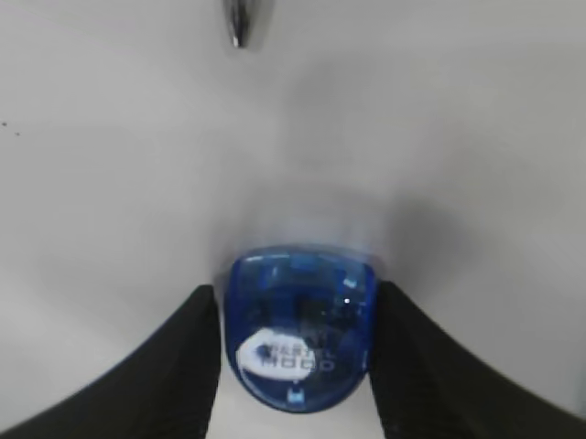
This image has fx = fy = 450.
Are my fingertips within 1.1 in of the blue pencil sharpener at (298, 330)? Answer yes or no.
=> Yes.
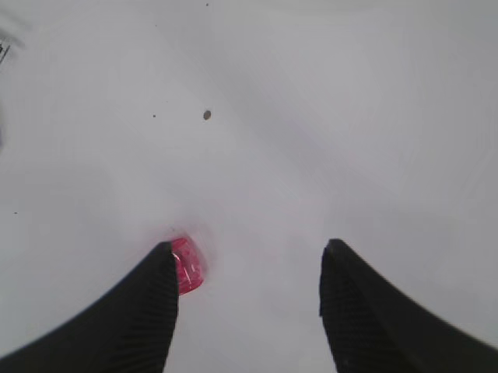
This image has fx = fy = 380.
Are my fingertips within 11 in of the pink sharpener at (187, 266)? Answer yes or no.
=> Yes.
